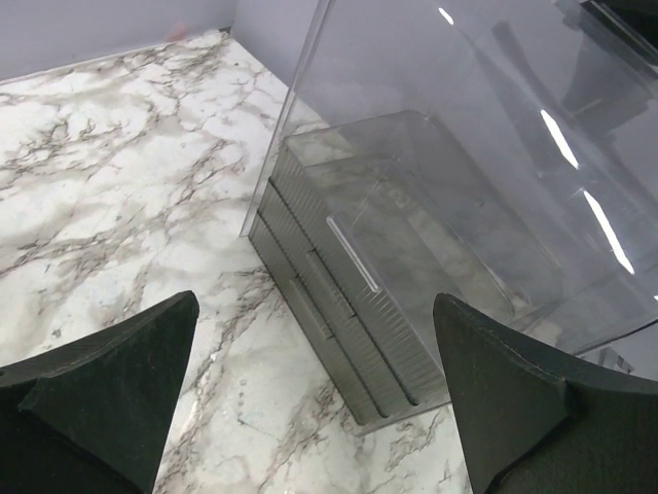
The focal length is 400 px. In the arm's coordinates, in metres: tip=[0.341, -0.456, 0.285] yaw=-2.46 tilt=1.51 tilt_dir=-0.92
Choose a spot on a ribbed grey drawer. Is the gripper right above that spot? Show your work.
Ribbed grey drawer: at (334, 360)
Where the gripper would land: (211, 441)
Error right in the picture ≈ 0.102 m
Error up in the picture ≈ 0.075 m
Picture right, in the arm's axes = (cos(yaw), sin(yaw)) = (cos(-2.46), sin(-2.46)) = (-0.777, -0.630)
Picture up, in the arm's axes = (-sin(yaw), cos(yaw)) = (0.630, -0.777)
Move = error right × picture right + error up × picture up = 0.102 × (-0.777, -0.630) + 0.075 × (0.630, -0.777) = (-0.032, -0.123) m
Target = tip + move = (0.341, -0.456) + (-0.032, -0.123) = (0.309, -0.579) m
Distance to move = √((-0.032)² + (-0.123)²) = 0.127 m
Lined up (within 0.02 m)? 0.127 ≥ 0.02, so no
